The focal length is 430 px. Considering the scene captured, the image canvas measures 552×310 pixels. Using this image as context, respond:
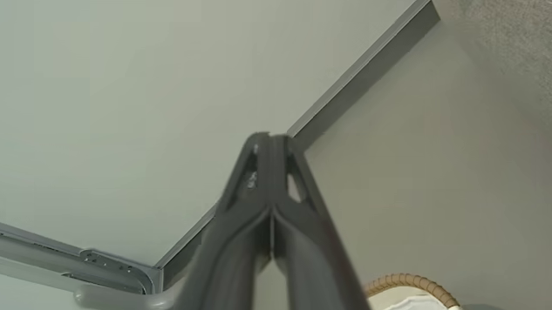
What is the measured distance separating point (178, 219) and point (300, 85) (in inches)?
15.25

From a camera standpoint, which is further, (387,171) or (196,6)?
(387,171)

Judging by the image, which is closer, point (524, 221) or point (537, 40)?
point (537, 40)

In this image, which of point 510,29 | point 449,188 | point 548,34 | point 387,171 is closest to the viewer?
point 548,34

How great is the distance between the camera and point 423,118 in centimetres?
67.4

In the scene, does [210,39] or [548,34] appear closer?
[548,34]

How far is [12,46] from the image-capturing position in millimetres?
590

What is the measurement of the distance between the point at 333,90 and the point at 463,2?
462mm

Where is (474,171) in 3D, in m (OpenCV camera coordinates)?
(0.261, 0.020, 0.577)

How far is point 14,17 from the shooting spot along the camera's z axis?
1.848ft

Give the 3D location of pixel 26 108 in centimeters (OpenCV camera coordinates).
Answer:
(-40.0, -7.4, 66.1)

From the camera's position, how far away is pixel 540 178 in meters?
0.512

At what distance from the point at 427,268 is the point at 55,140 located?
2.008 feet

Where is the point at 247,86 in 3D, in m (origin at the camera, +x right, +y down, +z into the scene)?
(-0.049, -0.116, 0.718)

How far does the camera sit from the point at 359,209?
27.70 inches

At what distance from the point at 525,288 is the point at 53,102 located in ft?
2.260

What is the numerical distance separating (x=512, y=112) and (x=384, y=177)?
0.673 ft

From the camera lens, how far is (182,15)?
61.4 cm

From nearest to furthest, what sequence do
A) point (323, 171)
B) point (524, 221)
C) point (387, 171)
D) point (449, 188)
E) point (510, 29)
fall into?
point (510, 29), point (524, 221), point (449, 188), point (387, 171), point (323, 171)

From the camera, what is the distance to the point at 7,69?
61.1 cm

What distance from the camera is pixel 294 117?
78.2cm

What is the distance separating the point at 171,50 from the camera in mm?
648

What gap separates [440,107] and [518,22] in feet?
1.396
